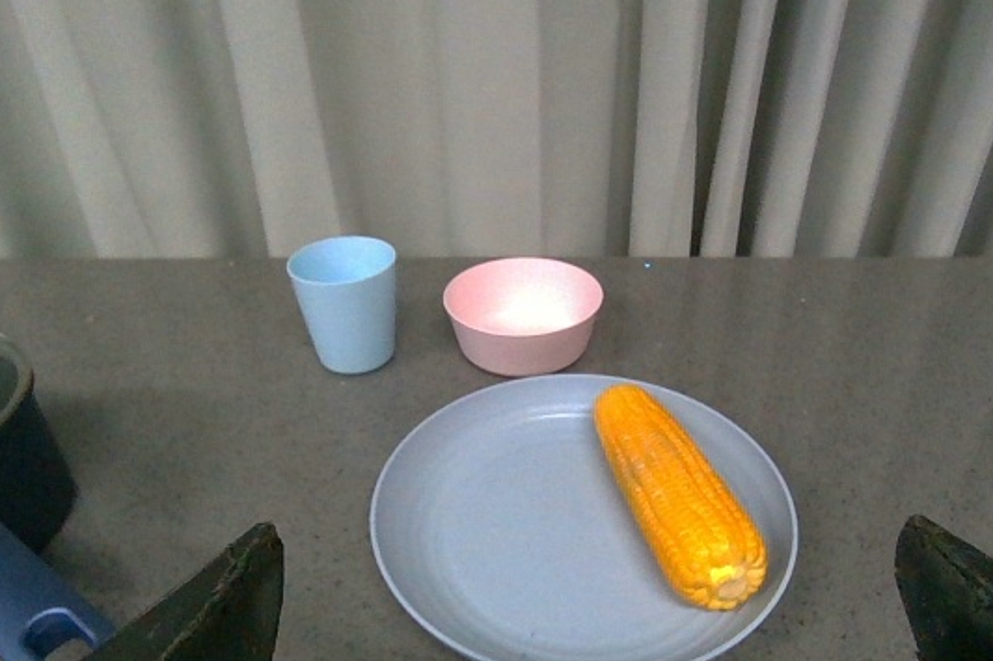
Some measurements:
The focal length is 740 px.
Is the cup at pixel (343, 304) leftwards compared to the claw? Yes
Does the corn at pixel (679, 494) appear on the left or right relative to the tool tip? Hmm, right.
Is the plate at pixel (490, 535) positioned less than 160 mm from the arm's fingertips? No
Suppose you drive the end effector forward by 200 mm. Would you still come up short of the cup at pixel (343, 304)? Yes
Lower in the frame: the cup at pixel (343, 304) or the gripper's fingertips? The gripper's fingertips are lower in the frame.
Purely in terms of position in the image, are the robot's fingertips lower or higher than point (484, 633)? The robot's fingertips are higher in the image.
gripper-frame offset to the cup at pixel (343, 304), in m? The TCP reaches the cup at pixel (343, 304) after a tool-frame translation of 0.133 m left, 0.143 m down and 0.385 m forward.
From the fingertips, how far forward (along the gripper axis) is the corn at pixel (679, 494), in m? About 0.216 m.
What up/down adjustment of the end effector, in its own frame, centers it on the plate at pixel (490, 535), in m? Shift 0.211 m down.
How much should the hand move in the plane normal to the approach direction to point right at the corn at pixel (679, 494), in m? Move the gripper 0.068 m right and 0.169 m down.
